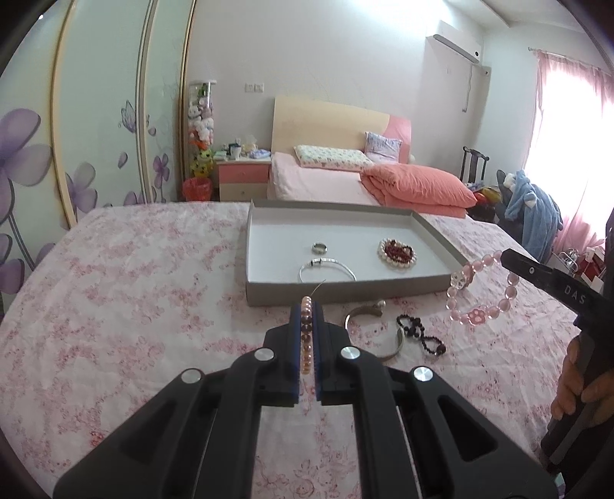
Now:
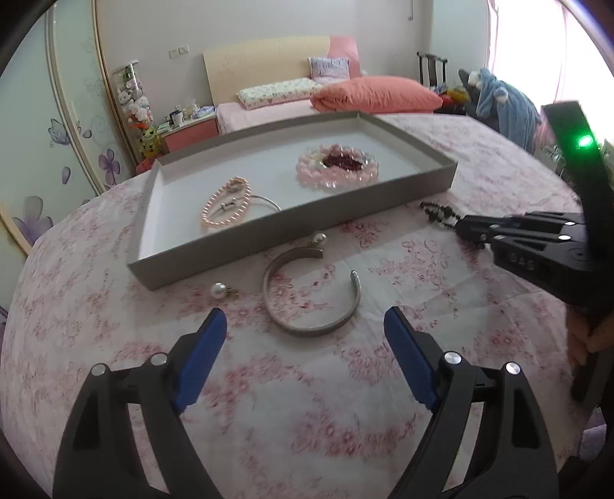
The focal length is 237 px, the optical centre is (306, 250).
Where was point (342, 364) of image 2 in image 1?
hidden
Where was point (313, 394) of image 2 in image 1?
hidden
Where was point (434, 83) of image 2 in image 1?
[472, 179]
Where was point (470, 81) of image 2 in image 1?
[505, 183]
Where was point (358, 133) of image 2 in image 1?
[408, 229]
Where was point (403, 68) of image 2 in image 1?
[448, 160]
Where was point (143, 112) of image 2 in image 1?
[206, 133]
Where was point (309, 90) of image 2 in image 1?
[361, 164]
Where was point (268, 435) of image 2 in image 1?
[337, 418]
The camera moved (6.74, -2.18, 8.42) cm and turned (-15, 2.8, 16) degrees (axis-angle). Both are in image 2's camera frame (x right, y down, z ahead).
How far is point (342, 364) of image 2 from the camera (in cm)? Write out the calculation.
Match in image 1: hidden, so can't triangulate
Estimated depth ~ 12.6 cm
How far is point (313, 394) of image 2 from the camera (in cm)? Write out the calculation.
Match in image 1: hidden, so can't triangulate
Estimated depth ~ 11.5 cm
